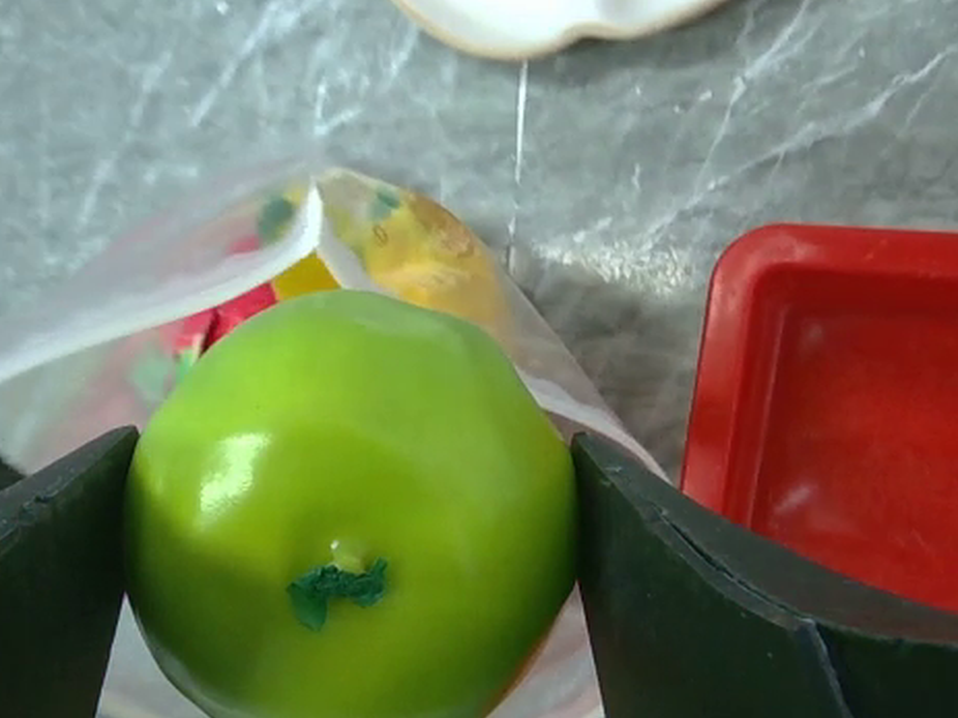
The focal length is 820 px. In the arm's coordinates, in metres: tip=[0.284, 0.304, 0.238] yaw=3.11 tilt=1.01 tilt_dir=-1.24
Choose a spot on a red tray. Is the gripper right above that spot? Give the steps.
Red tray: pixel (859, 419)
Where the gripper would land: (353, 454)
Gap right in the picture ≈ 0.083 m
Gap up in the picture ≈ 0.000 m
Picture right, in the arm's axes = (cos(yaw), sin(yaw)) = (cos(3.11), sin(3.11)) = (-1.000, 0.032)
Picture up, in the arm's axes = (-sin(yaw), cos(yaw)) = (-0.032, -1.000)
Move = gap right · picture right + gap up · picture up = 0.083 · (-1.000, 0.032) + 0.000 · (-0.032, -1.000) = (-0.083, 0.003) m
Target = tip + move = (0.284, 0.304) + (-0.083, 0.003) = (0.201, 0.307) m
Length of the move = √((-0.083)² + 0.003²) = 0.083 m
Lined up (within 0.02 m)? 0.083 ≥ 0.02, so no
